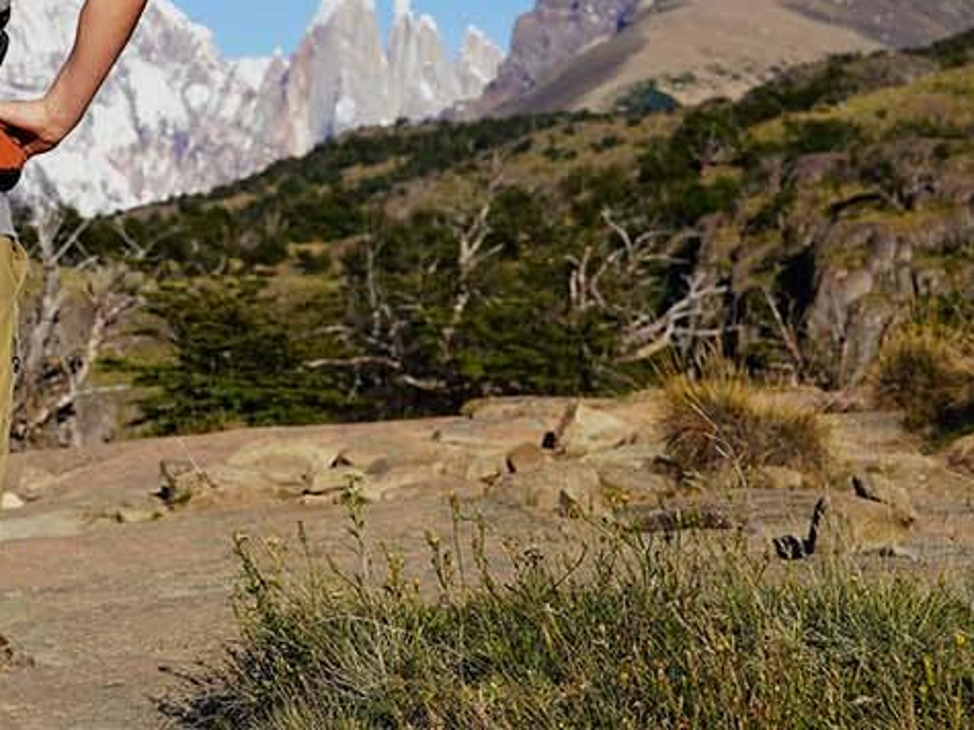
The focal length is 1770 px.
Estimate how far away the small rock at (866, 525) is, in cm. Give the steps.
Opposite edges: (808, 524), (914, 524)
Actual size ≈ 36.6 cm
Apparent size = 914 − 808 = 106 px
Distance from the camera = focal length × actual size / apparent size = 1770 × 36.6 / 106 = 611.2 cm
